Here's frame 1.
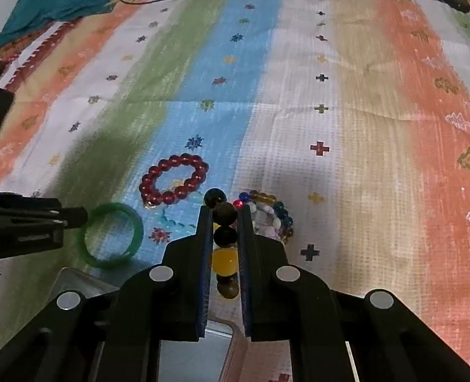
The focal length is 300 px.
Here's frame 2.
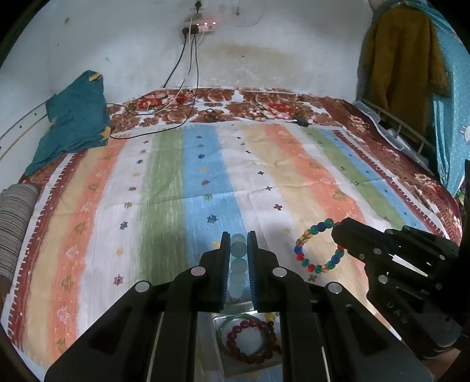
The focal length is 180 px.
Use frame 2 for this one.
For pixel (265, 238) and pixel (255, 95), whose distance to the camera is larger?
pixel (255, 95)
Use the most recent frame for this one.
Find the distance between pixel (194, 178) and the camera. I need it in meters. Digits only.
0.443
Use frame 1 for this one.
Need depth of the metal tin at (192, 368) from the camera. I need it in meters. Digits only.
0.209
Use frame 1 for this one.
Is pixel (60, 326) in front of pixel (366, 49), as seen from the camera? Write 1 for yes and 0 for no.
1
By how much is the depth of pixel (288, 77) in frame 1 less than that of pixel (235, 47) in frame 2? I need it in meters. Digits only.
0.349
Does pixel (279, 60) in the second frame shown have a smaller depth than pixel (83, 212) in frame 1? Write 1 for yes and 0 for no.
0
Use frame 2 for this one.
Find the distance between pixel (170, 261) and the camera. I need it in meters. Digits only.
0.279
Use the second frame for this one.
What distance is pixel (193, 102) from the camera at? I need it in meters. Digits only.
0.804
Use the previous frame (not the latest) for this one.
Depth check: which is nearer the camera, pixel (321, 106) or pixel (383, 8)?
pixel (321, 106)
